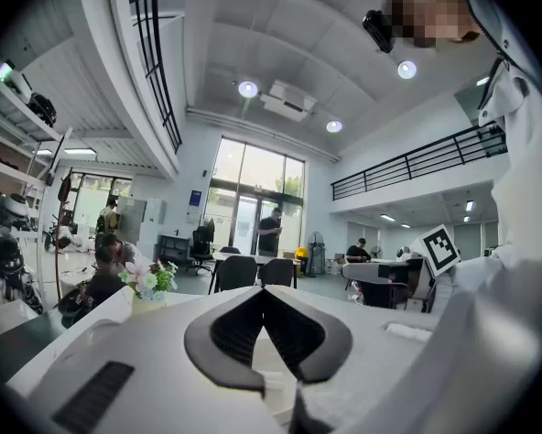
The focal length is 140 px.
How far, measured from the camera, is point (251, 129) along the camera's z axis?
171.57 inches

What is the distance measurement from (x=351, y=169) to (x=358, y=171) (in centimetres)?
38.7

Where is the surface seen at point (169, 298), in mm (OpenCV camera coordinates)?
(-398, 330, 425)

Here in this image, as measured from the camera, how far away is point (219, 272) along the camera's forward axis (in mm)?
1382

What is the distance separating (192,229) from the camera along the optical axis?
3.602m

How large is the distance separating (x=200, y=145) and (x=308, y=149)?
13.349 feet

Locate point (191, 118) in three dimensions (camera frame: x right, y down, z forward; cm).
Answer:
(-280.1, -354.6, 387.9)

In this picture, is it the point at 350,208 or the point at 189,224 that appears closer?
the point at 189,224

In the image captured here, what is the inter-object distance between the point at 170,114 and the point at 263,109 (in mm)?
3315

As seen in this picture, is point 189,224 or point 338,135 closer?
point 189,224

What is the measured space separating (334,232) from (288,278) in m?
4.563

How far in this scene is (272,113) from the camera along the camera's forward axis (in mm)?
4585

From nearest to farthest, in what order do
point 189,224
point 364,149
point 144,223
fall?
point 144,223 < point 189,224 < point 364,149

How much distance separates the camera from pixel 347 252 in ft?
10.633

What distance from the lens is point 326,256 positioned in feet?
17.121

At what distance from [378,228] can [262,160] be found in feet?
23.080

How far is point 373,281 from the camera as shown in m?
0.174

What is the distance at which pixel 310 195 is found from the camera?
17.336 feet

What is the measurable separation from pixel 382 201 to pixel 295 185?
122.92 inches

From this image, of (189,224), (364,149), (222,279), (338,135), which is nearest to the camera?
(222,279)

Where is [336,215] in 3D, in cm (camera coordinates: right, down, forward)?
(281.3, -5.5, 567.1)

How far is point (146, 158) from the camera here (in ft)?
9.074
